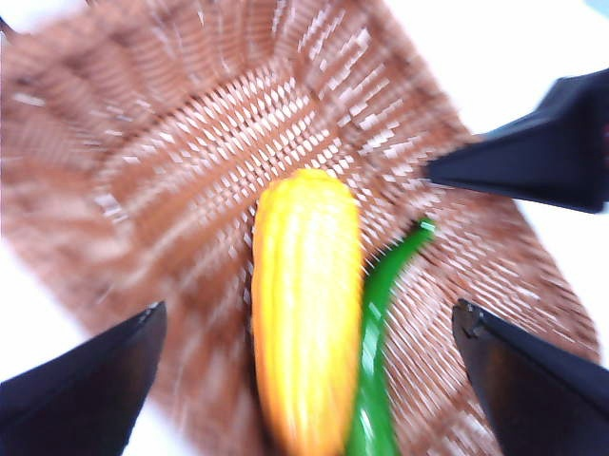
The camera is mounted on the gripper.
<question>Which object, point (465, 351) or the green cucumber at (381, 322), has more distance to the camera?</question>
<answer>green cucumber at (381, 322)</answer>
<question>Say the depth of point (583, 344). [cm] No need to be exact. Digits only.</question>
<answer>25</answer>
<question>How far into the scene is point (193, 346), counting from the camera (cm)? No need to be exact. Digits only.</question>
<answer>22</answer>
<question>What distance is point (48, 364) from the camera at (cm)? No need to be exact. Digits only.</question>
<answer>9</answer>
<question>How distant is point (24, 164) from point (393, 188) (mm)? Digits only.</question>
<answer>197</answer>
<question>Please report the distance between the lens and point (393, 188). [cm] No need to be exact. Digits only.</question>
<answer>27</answer>
